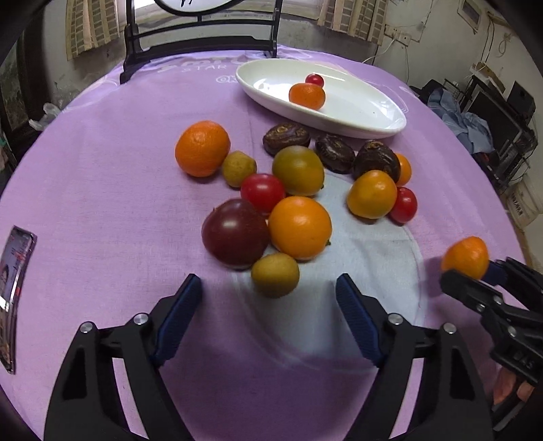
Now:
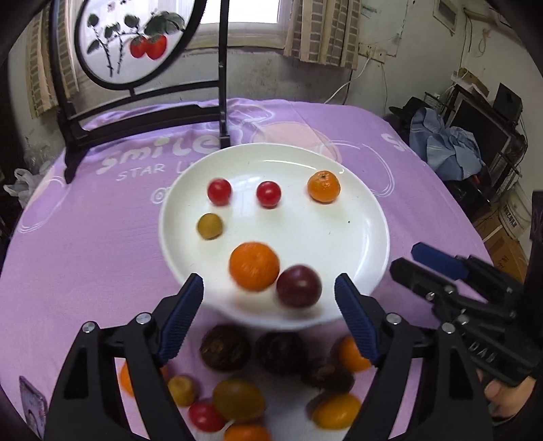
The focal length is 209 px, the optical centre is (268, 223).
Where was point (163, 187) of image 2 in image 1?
[225, 75]
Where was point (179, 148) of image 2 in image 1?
[236, 61]
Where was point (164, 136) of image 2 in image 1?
[220, 56]
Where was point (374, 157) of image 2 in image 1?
[392, 94]
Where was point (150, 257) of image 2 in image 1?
[217, 102]
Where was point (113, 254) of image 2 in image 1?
[179, 102]
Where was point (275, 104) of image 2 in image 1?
[312, 52]
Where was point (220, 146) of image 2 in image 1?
hidden
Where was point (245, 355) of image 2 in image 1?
[306, 140]
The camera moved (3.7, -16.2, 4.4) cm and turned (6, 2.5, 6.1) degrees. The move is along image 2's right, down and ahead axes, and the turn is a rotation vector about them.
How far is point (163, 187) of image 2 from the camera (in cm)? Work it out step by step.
In image 1: (225, 75)
Lens distortion: too large to triangulate
Depth by eye ~ 26.5 cm
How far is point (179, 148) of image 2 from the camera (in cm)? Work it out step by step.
In image 1: (236, 61)
Lens distortion: too large to triangulate
Depth by eye ~ 32.0 cm
